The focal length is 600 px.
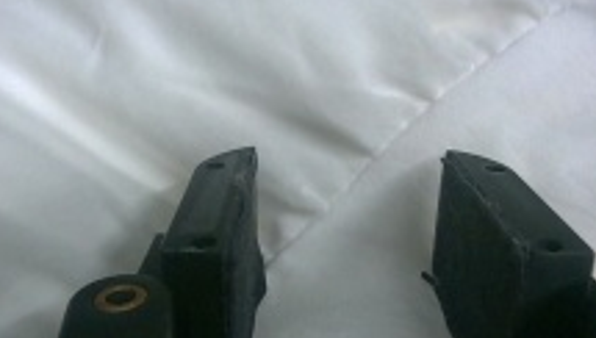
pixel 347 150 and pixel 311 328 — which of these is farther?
pixel 347 150

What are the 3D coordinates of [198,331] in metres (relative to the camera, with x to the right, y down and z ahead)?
(-0.014, 0.022, 0.081)

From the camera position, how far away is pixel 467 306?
0.10 m

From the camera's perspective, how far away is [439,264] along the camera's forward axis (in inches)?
4.86

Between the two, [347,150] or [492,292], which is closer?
[492,292]

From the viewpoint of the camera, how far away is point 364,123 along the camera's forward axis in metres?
0.17

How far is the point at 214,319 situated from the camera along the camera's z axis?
8.1 centimetres

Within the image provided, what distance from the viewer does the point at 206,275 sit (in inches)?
3.11

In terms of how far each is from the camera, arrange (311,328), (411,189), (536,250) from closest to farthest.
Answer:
(536,250) < (311,328) < (411,189)

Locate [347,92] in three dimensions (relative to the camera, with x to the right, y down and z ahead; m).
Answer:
(0.015, -0.022, 0.177)

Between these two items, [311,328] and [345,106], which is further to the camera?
[345,106]

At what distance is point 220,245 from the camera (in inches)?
3.14

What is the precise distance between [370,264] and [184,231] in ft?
0.21

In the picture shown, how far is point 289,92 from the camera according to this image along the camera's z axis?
178 millimetres

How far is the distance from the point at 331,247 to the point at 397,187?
2.8cm

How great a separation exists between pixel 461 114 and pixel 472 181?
3.25 inches

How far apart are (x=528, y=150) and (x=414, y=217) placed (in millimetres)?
43

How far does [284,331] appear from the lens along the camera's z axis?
0.12m

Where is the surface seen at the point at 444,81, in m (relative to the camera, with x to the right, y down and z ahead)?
(0.045, -0.026, 0.183)

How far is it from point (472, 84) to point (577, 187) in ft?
0.15

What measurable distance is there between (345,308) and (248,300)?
0.109 ft

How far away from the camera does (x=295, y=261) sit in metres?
0.14

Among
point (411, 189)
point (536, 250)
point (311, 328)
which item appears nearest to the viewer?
point (536, 250)
